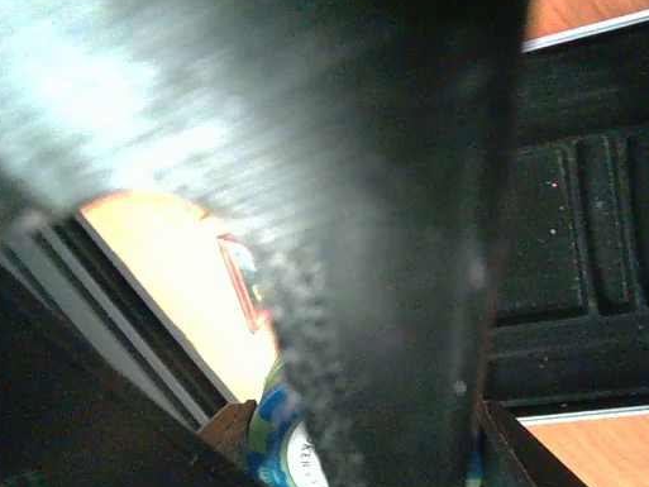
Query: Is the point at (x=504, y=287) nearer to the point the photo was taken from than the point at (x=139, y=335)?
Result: yes
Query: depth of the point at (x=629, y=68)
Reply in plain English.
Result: The depth is 9.7 inches.
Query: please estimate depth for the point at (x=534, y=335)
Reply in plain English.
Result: The depth is 11.0 inches.
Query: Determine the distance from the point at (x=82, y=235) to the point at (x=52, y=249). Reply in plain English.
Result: 1.1 inches
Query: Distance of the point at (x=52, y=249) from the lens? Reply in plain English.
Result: It's about 14.7 inches away.
